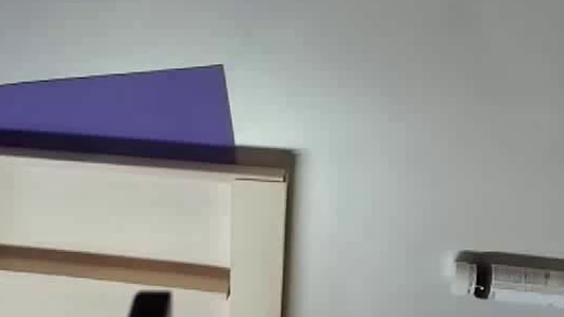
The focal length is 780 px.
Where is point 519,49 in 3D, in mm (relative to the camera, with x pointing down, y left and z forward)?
(-64, -141, 483)

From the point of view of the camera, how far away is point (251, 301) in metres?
0.536

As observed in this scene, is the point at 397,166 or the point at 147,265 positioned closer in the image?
the point at 397,166

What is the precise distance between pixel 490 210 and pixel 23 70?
32.0 cm

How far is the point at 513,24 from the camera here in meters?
0.479

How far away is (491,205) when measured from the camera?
0.514 m

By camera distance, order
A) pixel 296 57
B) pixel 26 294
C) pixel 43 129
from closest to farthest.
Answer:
pixel 296 57 → pixel 43 129 → pixel 26 294

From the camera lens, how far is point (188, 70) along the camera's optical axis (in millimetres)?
507

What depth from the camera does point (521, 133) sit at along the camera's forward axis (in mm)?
498

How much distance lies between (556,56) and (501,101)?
39mm

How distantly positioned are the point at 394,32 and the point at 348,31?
2.7 cm

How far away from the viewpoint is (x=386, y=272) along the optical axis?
1.761 feet

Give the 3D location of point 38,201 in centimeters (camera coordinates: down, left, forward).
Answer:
(3.1, 17.3, 54.5)

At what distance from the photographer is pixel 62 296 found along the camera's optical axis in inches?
22.30

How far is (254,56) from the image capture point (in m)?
0.501

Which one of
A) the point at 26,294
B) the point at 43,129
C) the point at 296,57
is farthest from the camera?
the point at 26,294

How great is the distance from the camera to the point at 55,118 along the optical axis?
0.528 m

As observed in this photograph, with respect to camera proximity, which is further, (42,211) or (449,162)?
(42,211)

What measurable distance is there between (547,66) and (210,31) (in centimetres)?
20.6

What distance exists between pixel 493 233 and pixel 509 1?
0.148 m

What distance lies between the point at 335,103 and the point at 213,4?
98 millimetres

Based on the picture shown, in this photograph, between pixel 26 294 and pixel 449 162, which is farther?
pixel 26 294

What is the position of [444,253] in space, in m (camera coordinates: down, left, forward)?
(0.065, -0.109, 0.528)
